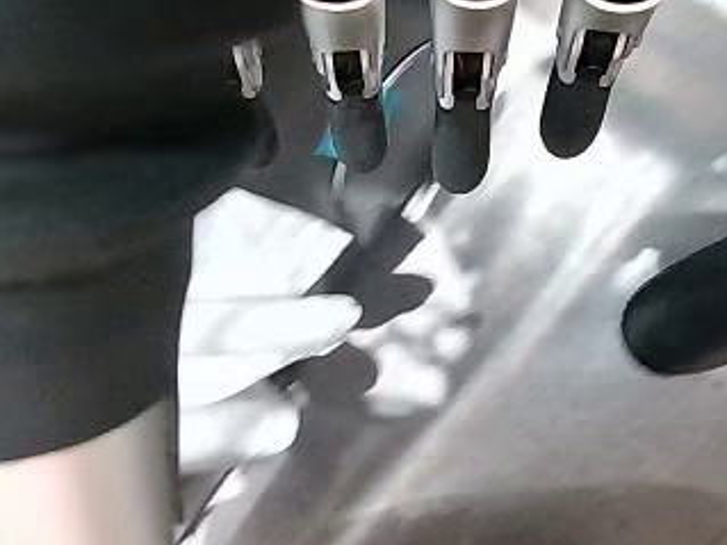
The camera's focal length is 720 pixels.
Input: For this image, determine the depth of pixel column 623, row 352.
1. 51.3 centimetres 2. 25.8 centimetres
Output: 1
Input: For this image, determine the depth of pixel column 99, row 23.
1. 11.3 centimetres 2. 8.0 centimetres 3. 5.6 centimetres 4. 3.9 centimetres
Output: 3
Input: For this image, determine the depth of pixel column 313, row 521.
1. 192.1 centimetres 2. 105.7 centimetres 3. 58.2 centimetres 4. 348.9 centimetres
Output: 3
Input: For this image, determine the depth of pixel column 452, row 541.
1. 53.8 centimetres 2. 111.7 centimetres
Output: 1
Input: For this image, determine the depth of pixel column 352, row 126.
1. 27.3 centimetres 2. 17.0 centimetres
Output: 2
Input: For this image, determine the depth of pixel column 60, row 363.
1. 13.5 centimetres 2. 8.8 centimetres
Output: 2
